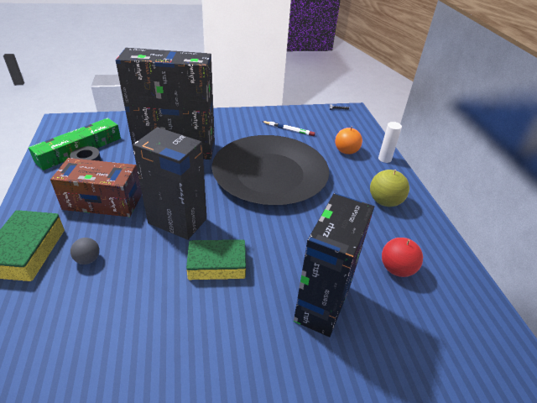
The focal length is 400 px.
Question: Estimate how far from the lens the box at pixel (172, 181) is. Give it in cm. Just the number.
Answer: 62.9

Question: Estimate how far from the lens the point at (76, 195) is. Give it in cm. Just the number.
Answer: 71.6

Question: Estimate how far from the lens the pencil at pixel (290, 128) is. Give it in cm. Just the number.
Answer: 99.6

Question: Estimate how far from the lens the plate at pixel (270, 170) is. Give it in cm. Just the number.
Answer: 86.7

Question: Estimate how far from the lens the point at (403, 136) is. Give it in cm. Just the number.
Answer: 121.5

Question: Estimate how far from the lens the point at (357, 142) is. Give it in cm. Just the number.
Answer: 90.0

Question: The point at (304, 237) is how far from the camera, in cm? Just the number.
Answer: 72.6

